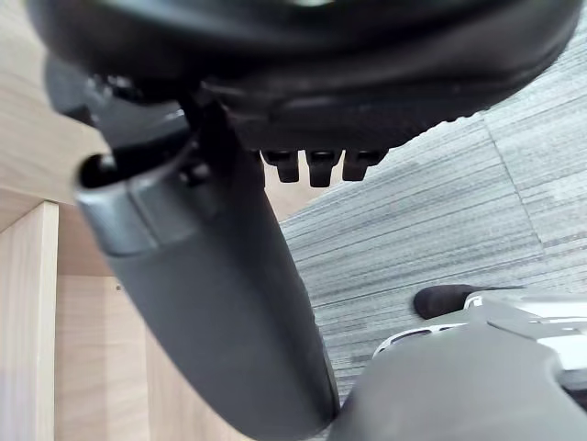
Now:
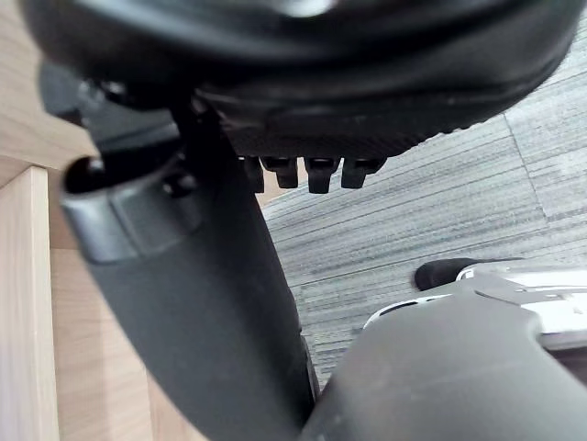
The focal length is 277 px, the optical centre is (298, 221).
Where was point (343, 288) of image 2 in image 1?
[343, 314]
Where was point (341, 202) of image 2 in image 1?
[340, 228]
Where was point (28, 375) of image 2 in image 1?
[30, 399]
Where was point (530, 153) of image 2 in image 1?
[522, 180]
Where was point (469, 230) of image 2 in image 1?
[465, 256]
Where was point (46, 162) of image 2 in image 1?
[57, 197]
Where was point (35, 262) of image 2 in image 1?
[42, 290]
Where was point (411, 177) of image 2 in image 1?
[406, 204]
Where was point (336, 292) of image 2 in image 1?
[335, 318]
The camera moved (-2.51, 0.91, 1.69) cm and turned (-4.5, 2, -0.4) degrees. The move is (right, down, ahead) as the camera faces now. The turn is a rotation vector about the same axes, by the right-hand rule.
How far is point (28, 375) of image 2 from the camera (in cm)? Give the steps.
In image 1: (30, 399)
Lens distortion: too large to triangulate
Depth by eye ≈ 30.5 cm
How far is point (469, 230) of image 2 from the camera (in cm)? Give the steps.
In image 1: (465, 256)
Lens distortion: small
With the camera's turn undone = (465, 256) rotated by (4.5, -2, 0.4) degrees = (451, 235)
Shift in x = 451 - 469 = -18 px
Pixels from centre = 451 - 298 = 153 px
Depth = (focal length * move right - pixels from centre * move ahead) / shift = (277 * (-2.51) - 153 * 1.69) / (-18) = (-695.27 - 258.57) / (-18) = -953.84 / (-18) = 53.0 cm
